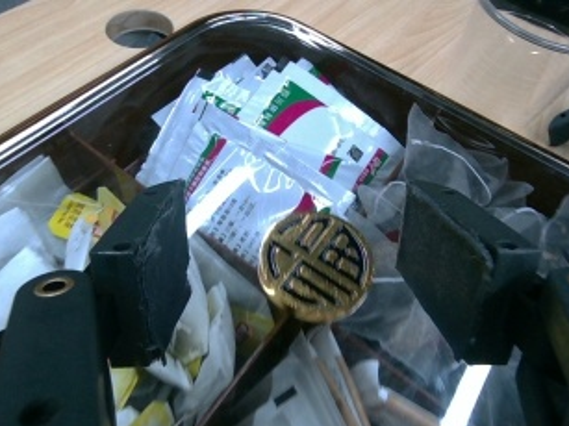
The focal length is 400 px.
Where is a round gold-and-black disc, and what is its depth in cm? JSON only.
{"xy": [314, 254], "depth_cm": 11.5}
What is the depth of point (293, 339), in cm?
13.3
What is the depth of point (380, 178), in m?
0.200
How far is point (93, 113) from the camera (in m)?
0.178
